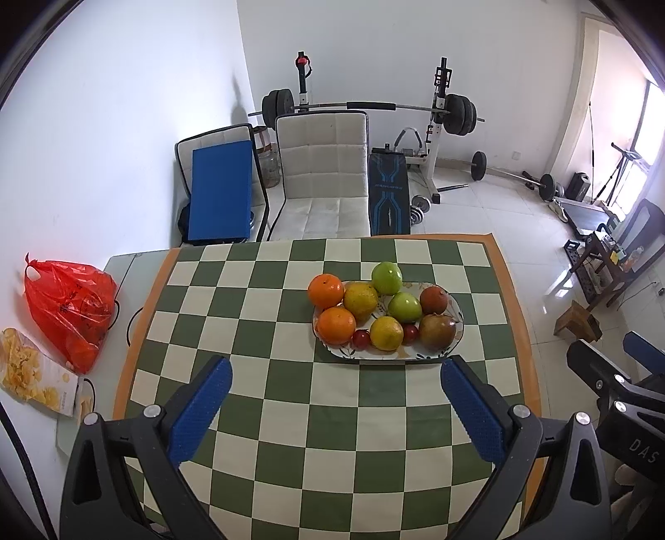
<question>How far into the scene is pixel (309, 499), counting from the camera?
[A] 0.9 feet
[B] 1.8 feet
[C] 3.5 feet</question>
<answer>A</answer>
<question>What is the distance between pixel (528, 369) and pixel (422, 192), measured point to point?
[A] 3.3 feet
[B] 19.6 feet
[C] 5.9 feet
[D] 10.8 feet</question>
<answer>C</answer>
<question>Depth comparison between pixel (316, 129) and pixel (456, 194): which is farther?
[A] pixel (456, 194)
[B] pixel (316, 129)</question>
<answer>A</answer>
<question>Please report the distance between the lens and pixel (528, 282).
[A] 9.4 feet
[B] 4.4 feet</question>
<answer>B</answer>
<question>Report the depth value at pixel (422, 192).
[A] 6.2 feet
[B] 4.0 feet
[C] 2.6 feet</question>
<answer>A</answer>
